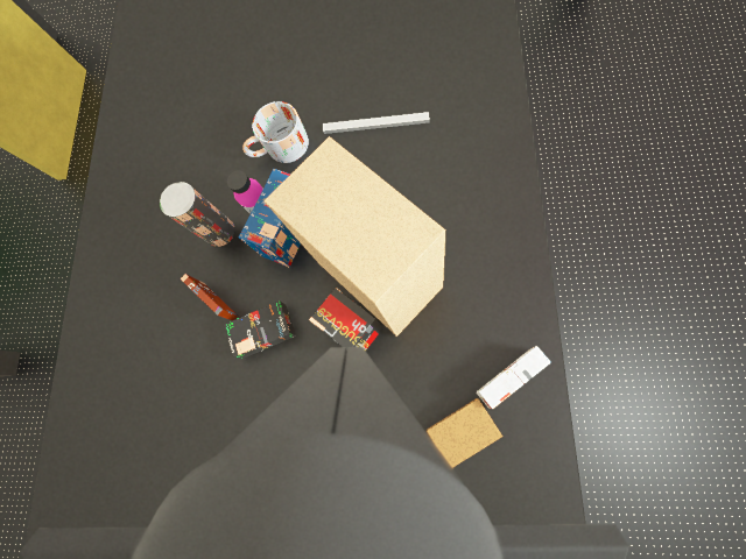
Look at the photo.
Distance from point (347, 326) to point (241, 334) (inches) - 7.1 inches
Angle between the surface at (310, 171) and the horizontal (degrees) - 0 degrees
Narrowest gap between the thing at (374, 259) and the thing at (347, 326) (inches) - 0.2 inches
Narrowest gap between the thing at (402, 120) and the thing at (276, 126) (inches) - 1.2 inches
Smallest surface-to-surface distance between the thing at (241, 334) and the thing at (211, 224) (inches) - 5.4 inches
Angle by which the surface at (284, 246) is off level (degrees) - 90 degrees
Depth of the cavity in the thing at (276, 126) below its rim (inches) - 2.4 inches
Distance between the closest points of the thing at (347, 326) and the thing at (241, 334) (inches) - 1.8 inches
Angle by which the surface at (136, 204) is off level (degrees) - 0 degrees
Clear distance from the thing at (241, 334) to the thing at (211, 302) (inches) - 0.3 inches
